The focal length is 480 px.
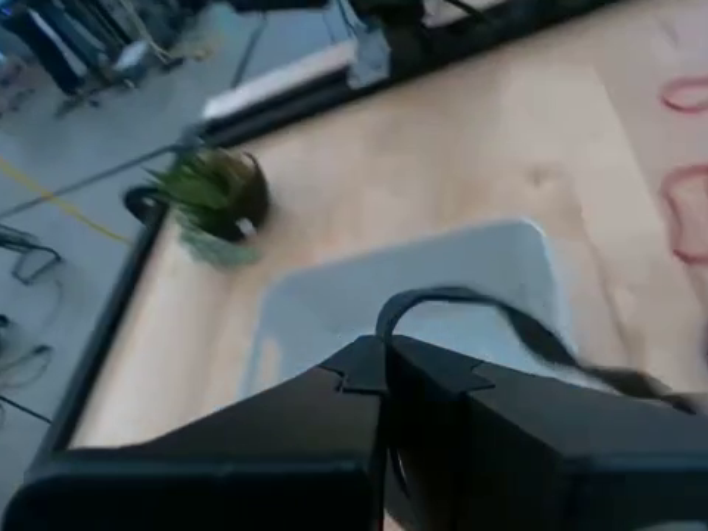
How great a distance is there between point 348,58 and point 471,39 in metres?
0.173

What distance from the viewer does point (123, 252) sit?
2.405 metres

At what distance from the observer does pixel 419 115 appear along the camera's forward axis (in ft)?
1.742

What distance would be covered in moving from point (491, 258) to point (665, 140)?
0.602 ft

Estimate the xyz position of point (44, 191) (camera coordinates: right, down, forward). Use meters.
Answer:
(-2.295, -0.553, 3.433)

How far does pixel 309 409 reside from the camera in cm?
5.9

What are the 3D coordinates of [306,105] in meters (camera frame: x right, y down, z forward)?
(-0.063, -0.208, 0.621)

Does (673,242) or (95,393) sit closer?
(673,242)

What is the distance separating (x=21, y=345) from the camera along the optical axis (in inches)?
90.86

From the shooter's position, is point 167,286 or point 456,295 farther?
point 167,286

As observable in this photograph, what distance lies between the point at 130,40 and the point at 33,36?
761 millimetres

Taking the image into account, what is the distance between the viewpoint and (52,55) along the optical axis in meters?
3.911

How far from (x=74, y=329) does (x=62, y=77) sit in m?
2.935

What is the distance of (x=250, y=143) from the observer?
66.4 cm

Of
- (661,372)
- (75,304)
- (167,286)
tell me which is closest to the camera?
(661,372)

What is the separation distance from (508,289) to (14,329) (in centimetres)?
286.0

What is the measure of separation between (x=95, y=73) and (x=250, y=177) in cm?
432.5

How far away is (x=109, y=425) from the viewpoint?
17.61 inches

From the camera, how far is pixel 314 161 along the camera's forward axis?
22.33 inches

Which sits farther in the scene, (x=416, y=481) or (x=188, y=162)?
(x=188, y=162)

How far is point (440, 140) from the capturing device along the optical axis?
19.25 inches

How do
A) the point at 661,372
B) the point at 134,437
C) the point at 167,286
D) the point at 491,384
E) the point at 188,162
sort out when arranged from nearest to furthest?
1. the point at 491,384
2. the point at 661,372
3. the point at 134,437
4. the point at 188,162
5. the point at 167,286

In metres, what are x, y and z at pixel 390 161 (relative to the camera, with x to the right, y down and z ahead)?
(0.037, -0.109, 0.504)
